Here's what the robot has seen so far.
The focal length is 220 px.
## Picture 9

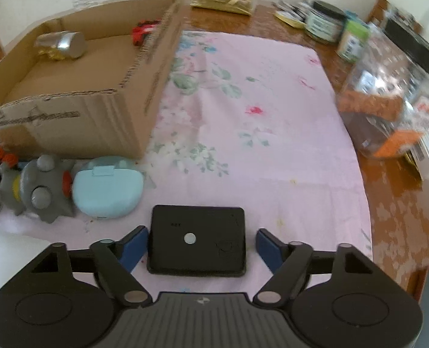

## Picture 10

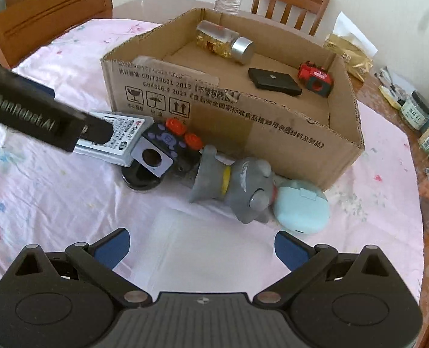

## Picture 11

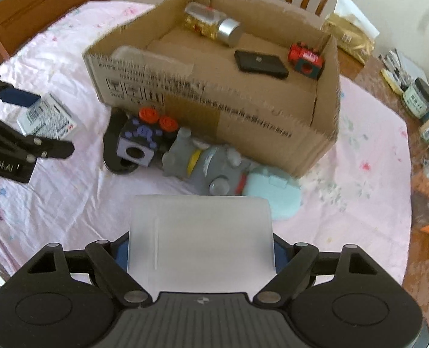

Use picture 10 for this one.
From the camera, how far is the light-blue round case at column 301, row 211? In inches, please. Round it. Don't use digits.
Seven inches.

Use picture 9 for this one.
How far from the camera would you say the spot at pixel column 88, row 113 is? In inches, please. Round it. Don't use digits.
Five inches.

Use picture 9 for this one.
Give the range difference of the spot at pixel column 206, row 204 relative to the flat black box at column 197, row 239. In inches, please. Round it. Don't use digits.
One inch.

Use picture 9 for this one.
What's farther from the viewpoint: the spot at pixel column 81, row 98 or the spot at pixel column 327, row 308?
The spot at pixel column 81, row 98.

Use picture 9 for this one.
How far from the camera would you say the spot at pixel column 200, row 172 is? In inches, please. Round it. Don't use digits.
Seven inches.

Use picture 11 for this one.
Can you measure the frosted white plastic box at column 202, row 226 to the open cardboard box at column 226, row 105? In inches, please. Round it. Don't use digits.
Four inches.

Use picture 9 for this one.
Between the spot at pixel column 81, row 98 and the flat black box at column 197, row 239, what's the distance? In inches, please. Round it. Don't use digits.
Five inches.

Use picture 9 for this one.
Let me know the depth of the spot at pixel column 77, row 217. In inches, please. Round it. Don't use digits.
Six inches.

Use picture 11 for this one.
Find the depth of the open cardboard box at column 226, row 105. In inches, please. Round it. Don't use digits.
Seven inches.

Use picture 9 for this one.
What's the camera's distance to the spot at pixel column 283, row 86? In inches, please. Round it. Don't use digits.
Ten inches.

